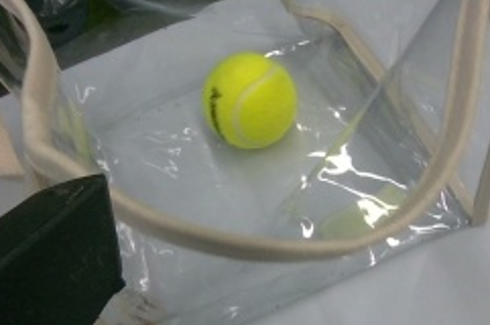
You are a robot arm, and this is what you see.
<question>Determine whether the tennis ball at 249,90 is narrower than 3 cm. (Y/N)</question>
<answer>N</answer>
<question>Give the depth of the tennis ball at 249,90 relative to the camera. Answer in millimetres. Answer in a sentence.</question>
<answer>The tennis ball at 249,90 appears at a camera distance of 301 mm.</answer>
